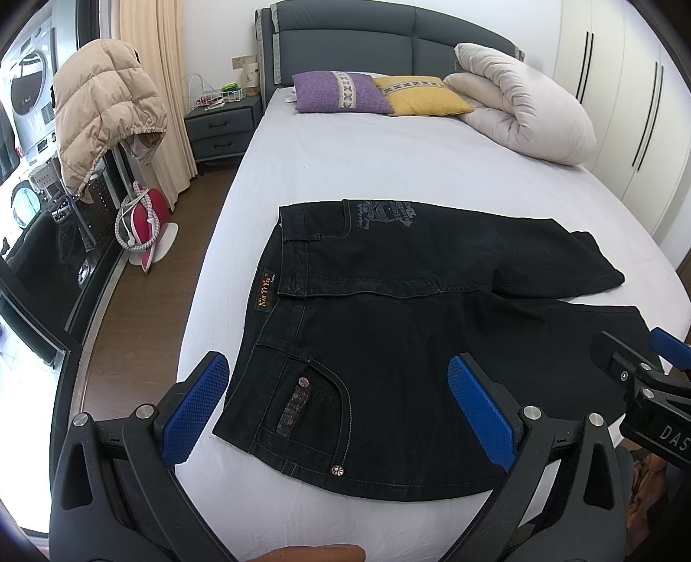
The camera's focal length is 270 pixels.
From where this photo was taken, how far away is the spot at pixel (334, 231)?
37.8 cm
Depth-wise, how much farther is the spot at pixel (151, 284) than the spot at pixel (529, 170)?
23.5 cm
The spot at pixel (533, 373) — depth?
23.8 cm
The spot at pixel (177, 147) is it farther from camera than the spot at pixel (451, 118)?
yes
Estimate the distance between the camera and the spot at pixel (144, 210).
92.5 cm
